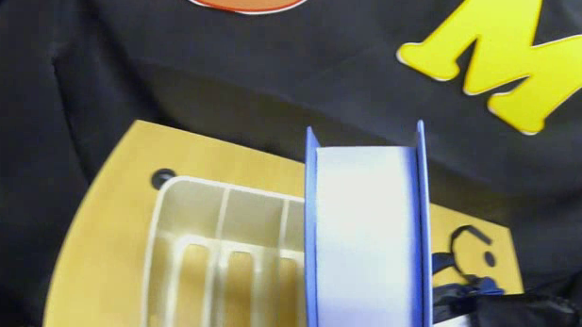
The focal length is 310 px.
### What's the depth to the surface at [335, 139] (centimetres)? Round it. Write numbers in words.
sixty centimetres

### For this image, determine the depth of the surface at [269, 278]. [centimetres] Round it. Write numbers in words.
forty-eight centimetres

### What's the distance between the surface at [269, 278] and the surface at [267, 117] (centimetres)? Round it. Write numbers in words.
thirty-four centimetres

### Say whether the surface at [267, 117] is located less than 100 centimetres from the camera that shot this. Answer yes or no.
yes

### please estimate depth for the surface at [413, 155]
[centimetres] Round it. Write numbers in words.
ten centimetres

